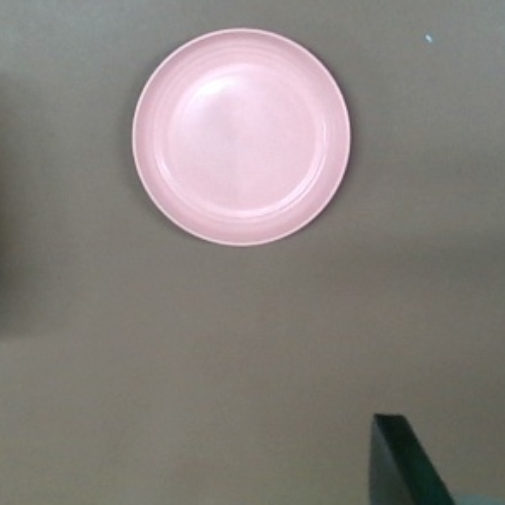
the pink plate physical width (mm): 198
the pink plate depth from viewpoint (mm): 629
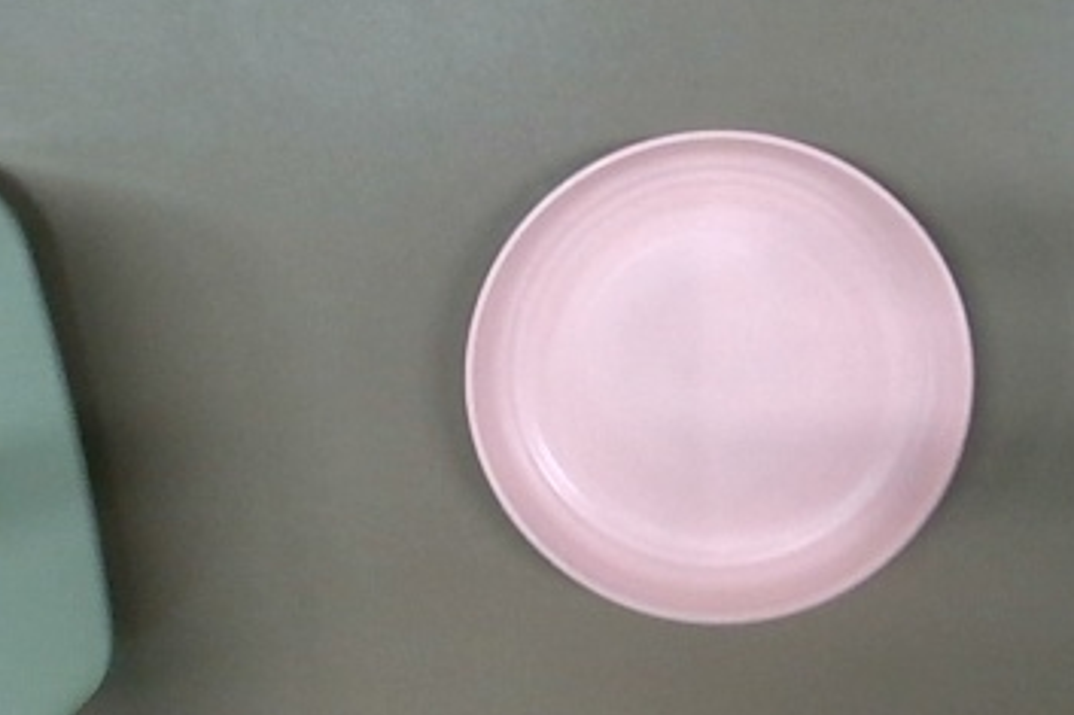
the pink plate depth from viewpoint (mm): 484
